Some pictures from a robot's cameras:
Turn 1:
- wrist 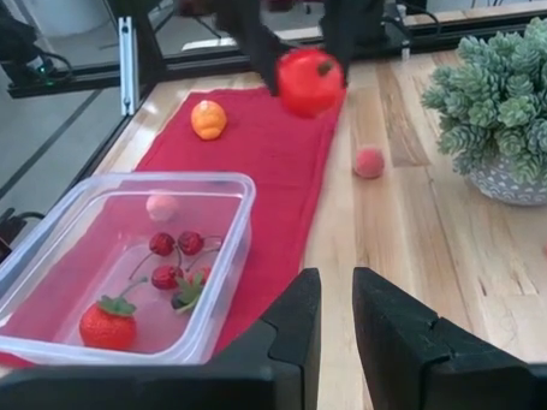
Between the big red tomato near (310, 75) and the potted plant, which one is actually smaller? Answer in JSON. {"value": "big red tomato"}
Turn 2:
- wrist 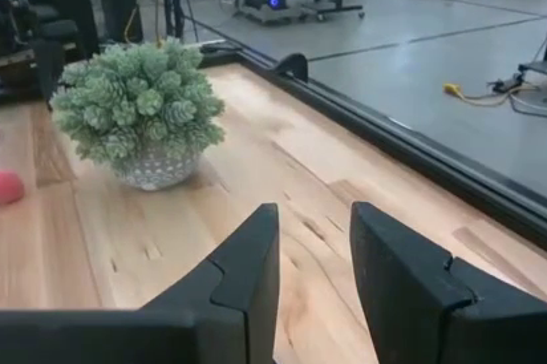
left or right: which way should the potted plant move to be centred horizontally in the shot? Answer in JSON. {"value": "right"}
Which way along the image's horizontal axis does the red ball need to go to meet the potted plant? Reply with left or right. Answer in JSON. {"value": "right"}
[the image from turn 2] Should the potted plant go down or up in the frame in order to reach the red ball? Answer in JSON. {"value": "down"}
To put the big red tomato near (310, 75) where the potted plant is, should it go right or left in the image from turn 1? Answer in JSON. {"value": "right"}
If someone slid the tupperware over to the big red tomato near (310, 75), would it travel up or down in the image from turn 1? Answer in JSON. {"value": "up"}
